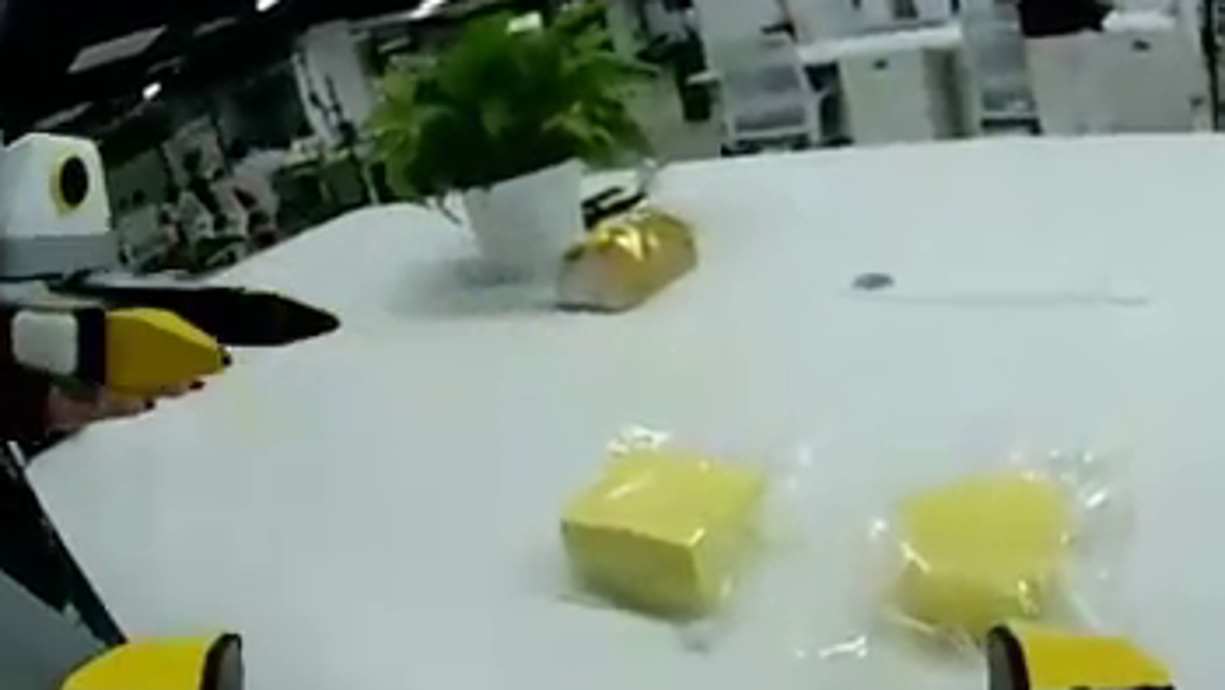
Is the yellow silicone block at pixel x=659, y=530's width bigger than 4.7 inches? (Y/N) N
Camera-wise, the yellow silicone block at pixel x=659, y=530 or the gold foil packet at pixel x=628, y=257, which is closer? the yellow silicone block
